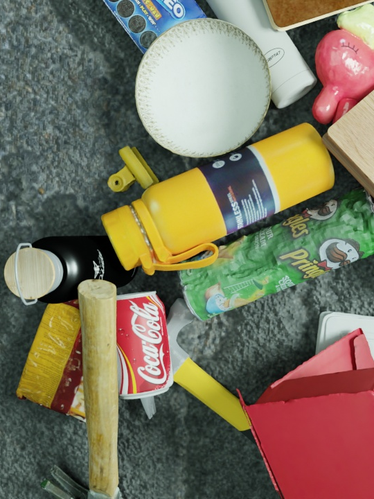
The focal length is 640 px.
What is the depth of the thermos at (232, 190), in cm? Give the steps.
Edges: (114, 252), (332, 163)
True span across the view ≈ 23.9 cm
Span in pixels = √((332 - 114)² + (252 - 163)²) = 235 px
Depth = focal length × true span / span in pixels = 640 × 23.9 / 235 = 65.1 cm
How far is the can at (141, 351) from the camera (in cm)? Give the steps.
Edges: (142, 292), (147, 397)
True span across the view ≈ 11.0 cm
Span in pixels = √((147 - 142)² + (397 - 292)²) = 105 px
Depth = focal length × true span / span in pixels = 640 × 11.0 / 105 = 67.0 cm
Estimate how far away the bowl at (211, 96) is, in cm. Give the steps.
Edges: (202, 18), (202, 158)
True span across the view ≈ 14.9 cm
Span in pixels = 158 - 18 = 140 px
Depth = focal length × true span / span in pixels = 640 × 14.9 / 140 = 68.1 cm
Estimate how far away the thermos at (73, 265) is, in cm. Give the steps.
Edges: (5, 284), (115, 253)
True span across the view ≈ 11.0 cm
Span in pixels = √((115 - 5)² + (284 - 253)²) = 114 px
Depth = focal length × true span / span in pixels = 640 × 11.0 / 114 = 61.8 cm
